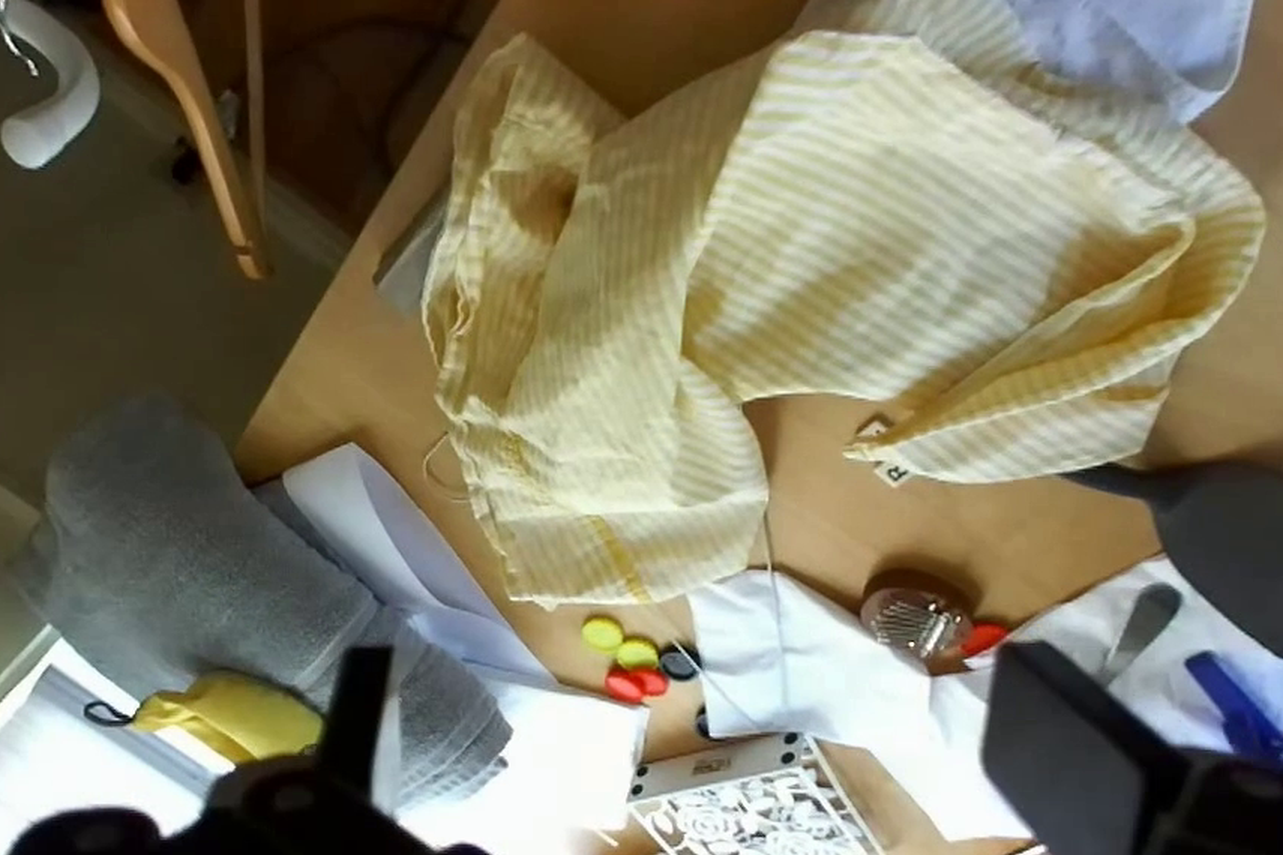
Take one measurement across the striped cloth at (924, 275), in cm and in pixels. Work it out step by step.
Physical size ≈ 41.8 cm
Endpoints: (431, 339), (1260, 233)
Apparent size = √((1260 − 431)² + (339 − 233)²) = 836 px
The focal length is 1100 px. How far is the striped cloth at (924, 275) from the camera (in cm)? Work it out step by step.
Distance from the camera = focal length × physical size ÷ apparent size = 1100 × 41.8 ÷ 836 = 55.0 cm
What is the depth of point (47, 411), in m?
1.111
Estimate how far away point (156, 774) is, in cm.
101.5
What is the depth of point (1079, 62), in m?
0.502
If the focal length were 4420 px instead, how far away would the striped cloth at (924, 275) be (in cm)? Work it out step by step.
Distance from the camera = focal length × physical size ÷ apparent size = 4420 × 41.8 ÷ 836 = 221.0 cm
